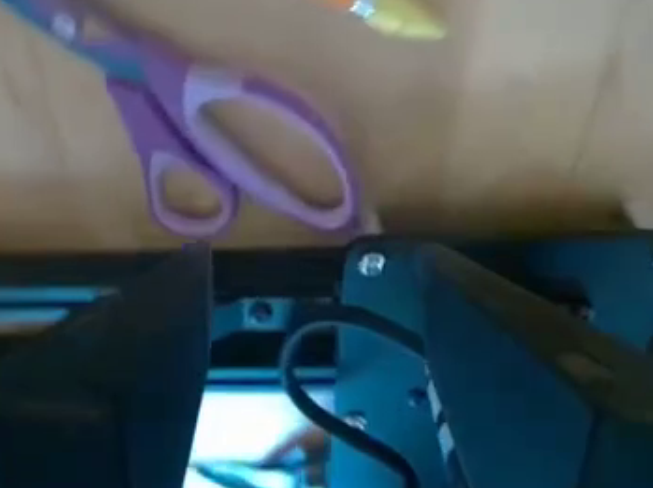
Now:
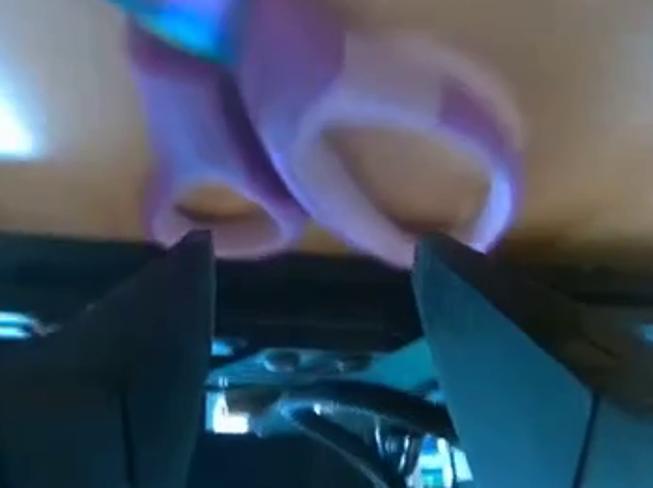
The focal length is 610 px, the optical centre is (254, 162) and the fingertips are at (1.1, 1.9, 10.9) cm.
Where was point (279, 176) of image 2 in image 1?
[202, 153]
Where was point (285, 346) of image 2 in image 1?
[258, 297]
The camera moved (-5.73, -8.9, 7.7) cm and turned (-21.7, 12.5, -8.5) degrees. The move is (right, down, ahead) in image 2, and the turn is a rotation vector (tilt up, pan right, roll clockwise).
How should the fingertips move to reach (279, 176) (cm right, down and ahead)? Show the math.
Same point in image 1: (202, 153)
Lens distortion: small
With the camera's turn undone = (202, 153) rotated by (21.7, -12.5, 8.5) degrees = (72, -118)
Parallax in y = -118 - 176 = -294 px
Pixels from centre = -118 - 162 = -280 px
Depth = (focal length * move down - pixels from centre * move ahead) / parallax = (610 * (-8.9) - (-280) * 7.7) / (-294) = (-5429 - (-2156)) / (-294) = -3273 / (-294) = 11.1 cm
Right of the camera = (x - centre x) * depth / focal length = (279 - 254) * 11.1 / 610 = 0.5 cm
Down from the camera = (y - centre y) * depth / focal length = (176 - 162) * 11.1 / 610 = 0.3 cm
From the fingertips = (right, down, depth) - fingertips = (0.5, 0.3, 11.1) - (1.1, 1.9, 10.9) = (-0.6, -1.6, 0.2) cm
Would closing now pinch that exact spot? maybe
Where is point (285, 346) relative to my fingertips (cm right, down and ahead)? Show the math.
Same point in image 1: (258, 297)
Lens distortion: small
With the camera's turn undone = (258, 297) rotated by (21.7, -12.5, 8.5) degrees = (119, 52)
Parallax in y = 52 - 346 = -294 px
Pixels from centre = 52 - 162 = -110 px
Depth = (focal length * move down - pixels from centre * move ahead) / parallax = (610 * (-8.9) - (-110) * 7.7) / (-294) = (-5429 - (-847)) / (-294) = -4582 / (-294) = 15.6 cm
Right of the camera = (x - centre x) * depth / focal length = (285 - 254) * 15.6 / 610 = 0.8 cm
Down from the camera = (y - centre y) * depth / focal length = (346 - 162) * 15.6 / 610 = 4.7 cm
From the fingertips = (right, down, depth) - fingertips = (0.8, 4.7, 15.6) - (1.1, 1.9, 10.9) = (-0.3, 2.8, 4.7) cm
Would closing now pinch that exact spot? no
